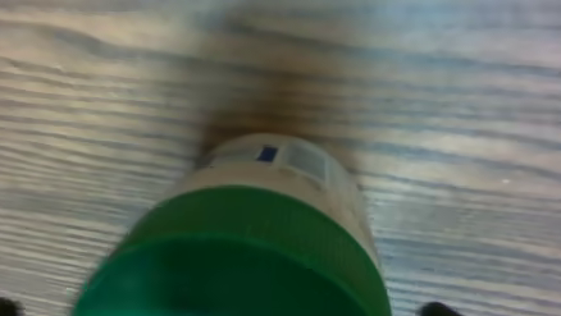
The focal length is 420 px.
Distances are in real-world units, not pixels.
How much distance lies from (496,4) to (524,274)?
0.09 metres

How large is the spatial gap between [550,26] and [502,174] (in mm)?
47

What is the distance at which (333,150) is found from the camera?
150 millimetres

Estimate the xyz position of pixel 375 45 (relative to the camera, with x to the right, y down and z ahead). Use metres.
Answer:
(0.030, -0.037, 0.141)

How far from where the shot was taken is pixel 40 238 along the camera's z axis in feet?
0.55

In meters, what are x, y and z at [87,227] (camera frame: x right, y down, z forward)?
(-0.081, 0.029, 0.165)

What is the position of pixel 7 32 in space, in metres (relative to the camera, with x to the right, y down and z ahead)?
(-0.104, -0.048, 0.147)

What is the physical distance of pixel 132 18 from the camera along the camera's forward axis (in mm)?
143

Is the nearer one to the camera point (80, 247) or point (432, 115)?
point (432, 115)

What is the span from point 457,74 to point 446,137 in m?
0.02

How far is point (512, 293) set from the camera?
159 millimetres

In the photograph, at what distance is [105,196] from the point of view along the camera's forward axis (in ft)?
0.53

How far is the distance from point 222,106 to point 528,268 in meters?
0.12

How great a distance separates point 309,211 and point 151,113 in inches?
3.42

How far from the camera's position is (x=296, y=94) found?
0.15 meters

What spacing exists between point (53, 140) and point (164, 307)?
0.12 metres

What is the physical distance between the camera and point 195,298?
0.07 metres

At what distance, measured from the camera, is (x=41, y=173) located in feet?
0.53

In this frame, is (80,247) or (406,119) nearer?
(406,119)

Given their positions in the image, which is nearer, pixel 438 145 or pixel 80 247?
pixel 438 145

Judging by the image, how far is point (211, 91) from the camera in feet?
0.48
